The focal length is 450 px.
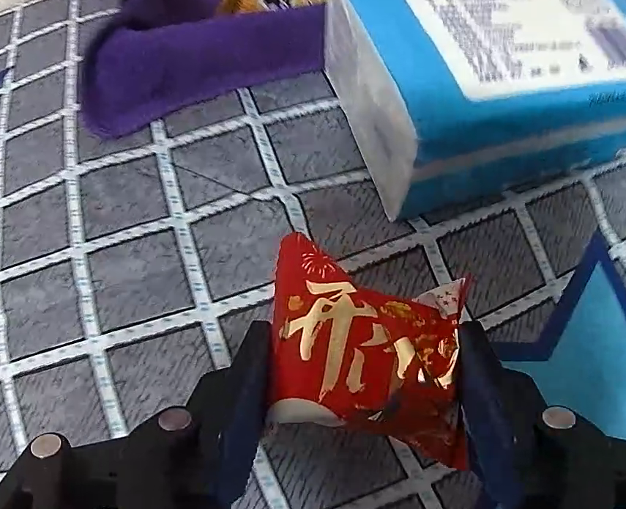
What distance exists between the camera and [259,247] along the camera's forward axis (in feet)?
0.534

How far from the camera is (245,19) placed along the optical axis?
167mm

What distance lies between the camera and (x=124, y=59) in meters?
0.165

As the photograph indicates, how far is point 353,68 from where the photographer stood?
15.8cm

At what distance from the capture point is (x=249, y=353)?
102mm

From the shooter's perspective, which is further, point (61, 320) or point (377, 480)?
point (61, 320)

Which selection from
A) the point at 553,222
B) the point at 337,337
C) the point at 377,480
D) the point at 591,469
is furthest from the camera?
the point at 553,222

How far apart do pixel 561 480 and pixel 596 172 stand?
168 mm

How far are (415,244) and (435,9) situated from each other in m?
0.087

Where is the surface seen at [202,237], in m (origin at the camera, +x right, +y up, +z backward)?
(-0.041, 0.006, -0.164)

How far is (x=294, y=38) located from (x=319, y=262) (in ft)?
0.379

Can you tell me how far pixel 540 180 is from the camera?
0.571 ft

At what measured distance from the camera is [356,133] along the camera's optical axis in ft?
0.585

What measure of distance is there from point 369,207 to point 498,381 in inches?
3.76

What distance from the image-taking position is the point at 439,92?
12.6 centimetres

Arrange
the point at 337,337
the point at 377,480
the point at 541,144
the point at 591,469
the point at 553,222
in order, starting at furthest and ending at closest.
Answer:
the point at 553,222 > the point at 541,144 > the point at 377,480 > the point at 337,337 > the point at 591,469

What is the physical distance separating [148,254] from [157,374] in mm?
45

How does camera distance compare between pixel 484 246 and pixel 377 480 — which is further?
pixel 484 246

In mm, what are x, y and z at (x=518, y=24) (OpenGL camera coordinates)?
(76, 86, -140)

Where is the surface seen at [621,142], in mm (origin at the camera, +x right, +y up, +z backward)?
(143, 50, -169)

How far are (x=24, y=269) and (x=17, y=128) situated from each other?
81mm

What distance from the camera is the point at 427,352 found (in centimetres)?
10.5

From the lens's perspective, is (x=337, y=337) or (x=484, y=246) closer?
(x=337, y=337)
